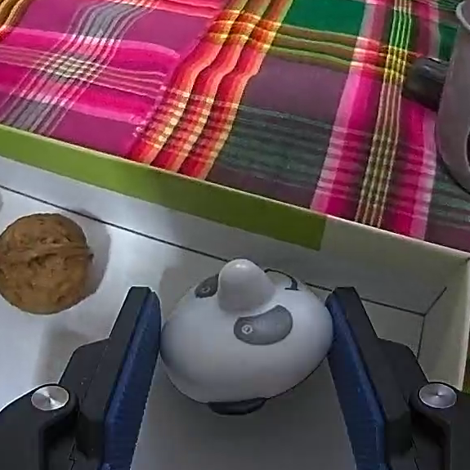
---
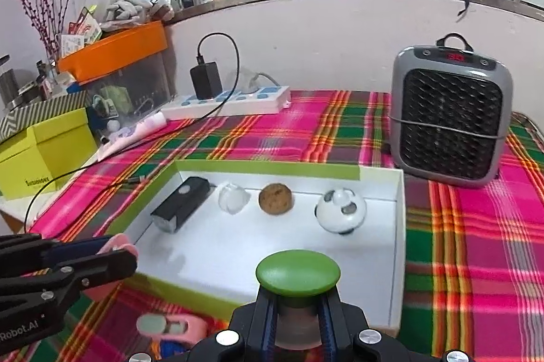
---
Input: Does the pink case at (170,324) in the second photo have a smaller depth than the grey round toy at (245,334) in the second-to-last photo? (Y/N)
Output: N
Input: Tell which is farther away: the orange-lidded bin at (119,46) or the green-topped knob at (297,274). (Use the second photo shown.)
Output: The orange-lidded bin
